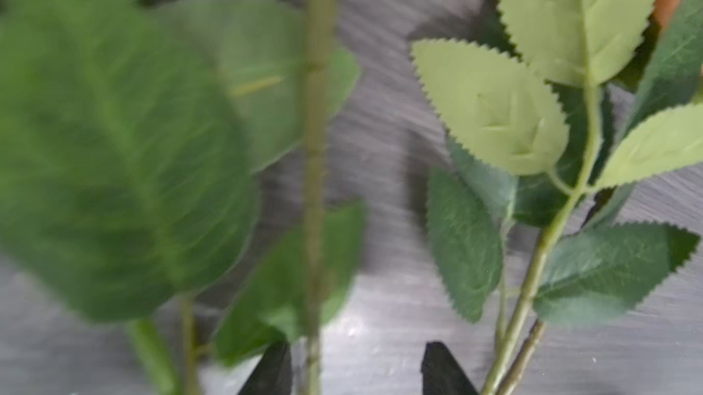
Were the photo printed and hung upside down on a wall, which of the green rose stem at (551, 234) or the thin stem at (519, 365) would be seen nearer the floor?
the green rose stem
After turning the picture upside down, would the thin stem at (519, 365) end up nearer the top edge than the green rose stem at (551, 234)?
yes
